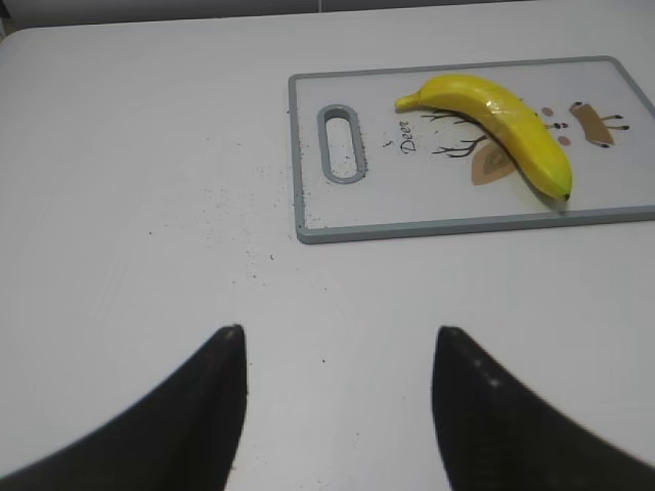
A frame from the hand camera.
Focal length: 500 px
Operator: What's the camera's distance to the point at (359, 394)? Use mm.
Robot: 333 mm or so.
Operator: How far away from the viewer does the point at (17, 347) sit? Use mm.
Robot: 365 mm or so.
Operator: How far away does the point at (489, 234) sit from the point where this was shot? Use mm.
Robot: 412 mm from the camera.
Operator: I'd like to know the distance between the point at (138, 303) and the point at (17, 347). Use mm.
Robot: About 86 mm.
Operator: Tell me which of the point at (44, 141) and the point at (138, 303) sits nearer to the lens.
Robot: Pretty sure it's the point at (138, 303).
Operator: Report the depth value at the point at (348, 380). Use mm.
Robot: Approximately 340 mm.
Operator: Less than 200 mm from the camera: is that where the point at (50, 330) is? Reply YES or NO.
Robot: NO.
